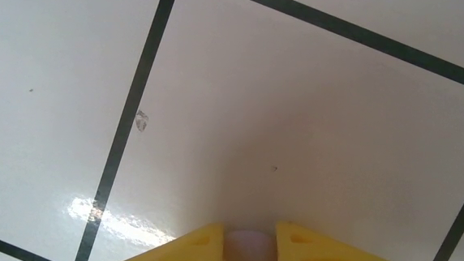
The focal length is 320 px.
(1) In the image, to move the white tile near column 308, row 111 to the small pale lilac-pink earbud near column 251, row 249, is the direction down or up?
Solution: down
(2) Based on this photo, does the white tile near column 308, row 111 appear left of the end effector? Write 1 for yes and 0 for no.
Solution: 0
